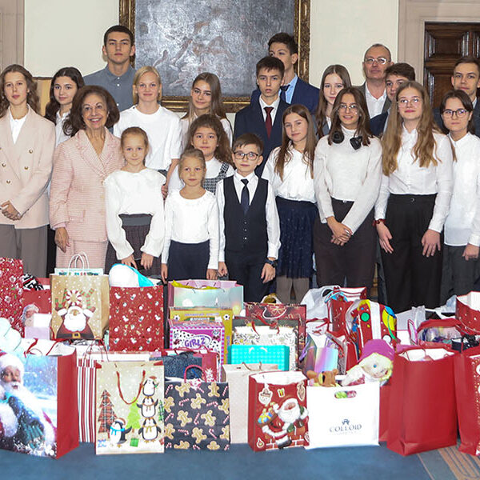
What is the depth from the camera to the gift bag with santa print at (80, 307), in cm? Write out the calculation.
Opposite edges: (79, 275), (79, 339)
True size parallel to the image plane ≈ 24.4 cm
Size in the image = 339 - 275 = 64 px
Focal length ≈ 680 px
Distance from the camera = focal length * true size / size in the image = 680 * 24.4 / 64 = 259.2 cm
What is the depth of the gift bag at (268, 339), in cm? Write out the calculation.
Opposite edges: (232, 343), (297, 346)
True size parallel to the image plane ≈ 23.4 cm
Size in the image = sqrt((297 - 232)^2 + (346 - 343)^2) = 65 px
Distance from the camera = focal length * true size / size in the image = 680 * 23.4 / 65 = 244.8 cm
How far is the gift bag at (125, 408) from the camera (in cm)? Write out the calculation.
Opposite edges: (129, 360), (129, 453)
True size parallel to the image plane ≈ 28.2 cm
Size in the image = 453 - 360 = 93 px
Distance from the camera = focal length * true size / size in the image = 680 * 28.2 / 93 = 206.2 cm
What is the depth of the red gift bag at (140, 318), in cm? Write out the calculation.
Opposite edges: (136, 287), (136, 352)
True size parallel to the image plane ≈ 23.2 cm
Size in the image = 352 - 287 = 65 px
Distance from the camera = focal length * true size / size in the image = 680 * 23.2 / 65 = 242.7 cm
